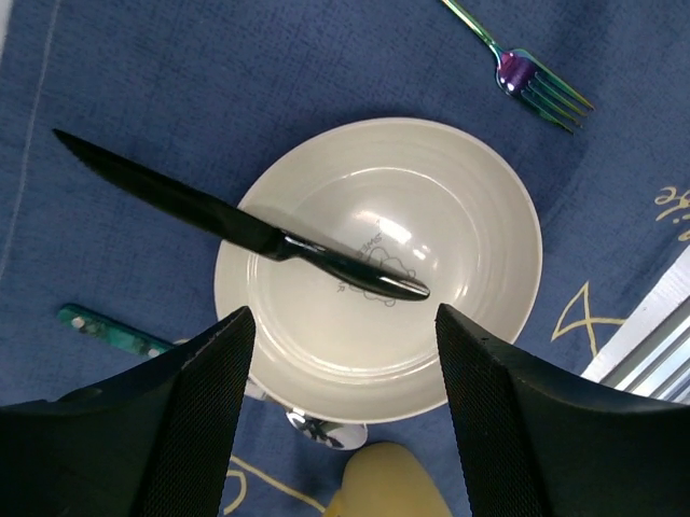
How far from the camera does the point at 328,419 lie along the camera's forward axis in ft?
0.92

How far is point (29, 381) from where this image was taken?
0.838 ft

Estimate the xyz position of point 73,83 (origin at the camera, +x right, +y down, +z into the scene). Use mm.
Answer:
(-131, -85, 199)

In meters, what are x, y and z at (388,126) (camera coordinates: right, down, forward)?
(0.021, -0.072, 0.223)

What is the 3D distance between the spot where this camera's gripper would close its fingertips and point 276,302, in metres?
0.11

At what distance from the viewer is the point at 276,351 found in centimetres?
26.8

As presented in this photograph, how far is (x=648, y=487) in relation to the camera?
50 millimetres

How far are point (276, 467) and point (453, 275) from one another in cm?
19.4

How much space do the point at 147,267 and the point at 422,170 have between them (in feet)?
0.56

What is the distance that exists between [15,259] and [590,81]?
0.34 meters

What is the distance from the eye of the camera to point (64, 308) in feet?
0.79

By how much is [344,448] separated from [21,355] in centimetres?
21.5

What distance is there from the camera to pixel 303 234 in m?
0.25

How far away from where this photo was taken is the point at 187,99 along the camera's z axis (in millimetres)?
213

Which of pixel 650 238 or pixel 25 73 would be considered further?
pixel 650 238

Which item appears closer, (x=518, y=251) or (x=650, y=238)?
(x=518, y=251)

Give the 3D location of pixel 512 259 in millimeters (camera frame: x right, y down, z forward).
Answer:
(107, -2, 274)

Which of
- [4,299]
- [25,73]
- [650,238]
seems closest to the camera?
[25,73]

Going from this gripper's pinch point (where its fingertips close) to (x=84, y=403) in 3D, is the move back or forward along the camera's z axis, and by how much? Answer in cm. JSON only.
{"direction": "back", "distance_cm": 8.3}

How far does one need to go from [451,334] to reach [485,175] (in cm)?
15.0

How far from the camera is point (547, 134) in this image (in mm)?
250

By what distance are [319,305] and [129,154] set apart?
0.14 metres

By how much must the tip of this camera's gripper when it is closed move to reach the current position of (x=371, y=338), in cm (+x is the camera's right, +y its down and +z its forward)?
(1.7, 3.4, 13.5)

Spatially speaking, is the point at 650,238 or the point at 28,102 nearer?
the point at 28,102

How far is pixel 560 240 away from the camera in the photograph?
10.87 inches

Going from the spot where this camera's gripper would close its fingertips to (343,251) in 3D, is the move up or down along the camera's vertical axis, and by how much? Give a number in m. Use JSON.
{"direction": "up", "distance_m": 0.024}

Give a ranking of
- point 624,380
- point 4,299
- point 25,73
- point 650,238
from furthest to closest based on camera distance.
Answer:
point 624,380 → point 650,238 → point 4,299 → point 25,73
